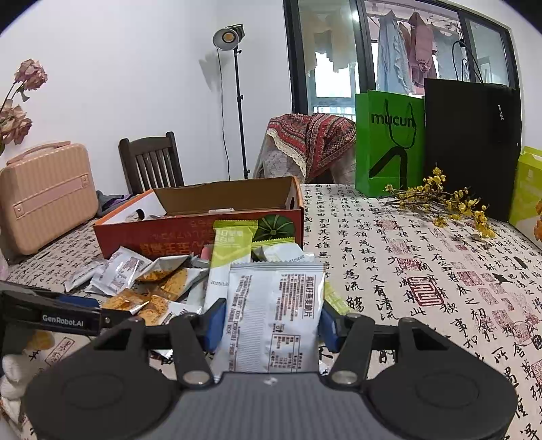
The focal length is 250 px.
Is the distance from the camera to point [479, 231] smaller than the distance from the camera to point [209, 322]? Answer yes or no. no
Give me the depth of point [373, 212]. ~49cm
Which one's further back, point [399, 91] or point [391, 260]? point [399, 91]
